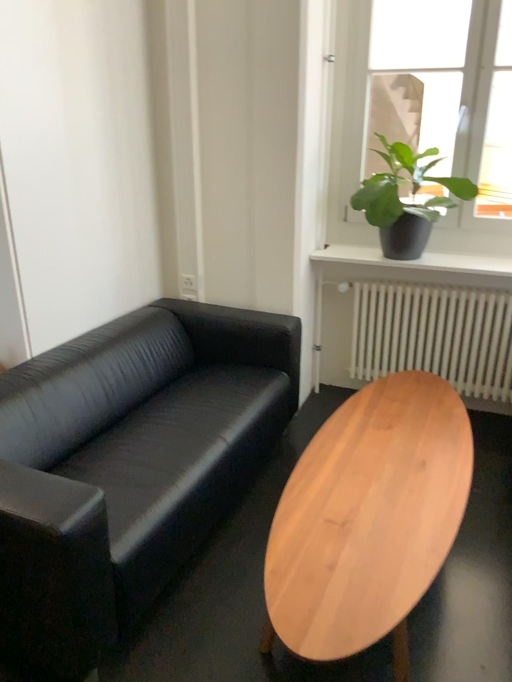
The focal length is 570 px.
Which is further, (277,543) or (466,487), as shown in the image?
(466,487)

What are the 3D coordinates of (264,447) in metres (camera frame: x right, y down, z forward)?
(0.04, 0.55, 2.74)

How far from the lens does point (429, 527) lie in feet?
5.67

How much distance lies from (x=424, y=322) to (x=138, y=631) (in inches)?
83.3

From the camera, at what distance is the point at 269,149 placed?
2.79 meters

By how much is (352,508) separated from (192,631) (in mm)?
662

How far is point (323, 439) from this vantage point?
2.22 m

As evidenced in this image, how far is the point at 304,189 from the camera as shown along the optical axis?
2.87 m

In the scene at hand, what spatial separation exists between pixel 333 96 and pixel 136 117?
1.07m

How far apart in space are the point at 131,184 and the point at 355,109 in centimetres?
131

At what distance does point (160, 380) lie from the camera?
2.78m

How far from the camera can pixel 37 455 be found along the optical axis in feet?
6.72

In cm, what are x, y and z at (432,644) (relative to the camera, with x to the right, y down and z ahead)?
(56, 99, 180)

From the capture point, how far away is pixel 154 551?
72.0 inches

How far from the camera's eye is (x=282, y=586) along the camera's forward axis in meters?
1.52

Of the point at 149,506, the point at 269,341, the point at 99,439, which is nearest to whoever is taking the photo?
the point at 149,506

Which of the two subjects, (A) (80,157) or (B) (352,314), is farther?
(B) (352,314)

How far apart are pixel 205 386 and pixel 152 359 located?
31cm

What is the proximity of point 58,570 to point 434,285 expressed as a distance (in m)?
2.32

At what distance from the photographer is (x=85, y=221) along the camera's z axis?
2.62 metres

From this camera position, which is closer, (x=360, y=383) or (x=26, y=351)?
(x=26, y=351)

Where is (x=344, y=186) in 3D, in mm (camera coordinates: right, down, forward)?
(520, -858, 3299)

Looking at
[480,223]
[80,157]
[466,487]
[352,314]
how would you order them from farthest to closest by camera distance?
1. [352,314]
2. [480,223]
3. [80,157]
4. [466,487]
